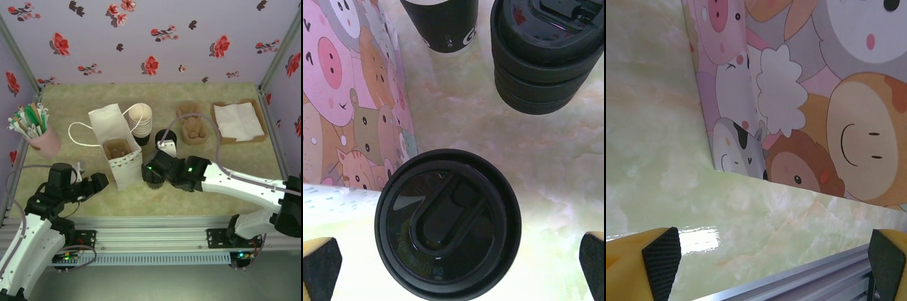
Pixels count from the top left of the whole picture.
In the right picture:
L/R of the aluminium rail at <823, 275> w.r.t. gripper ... right
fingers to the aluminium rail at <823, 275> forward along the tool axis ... 6 in
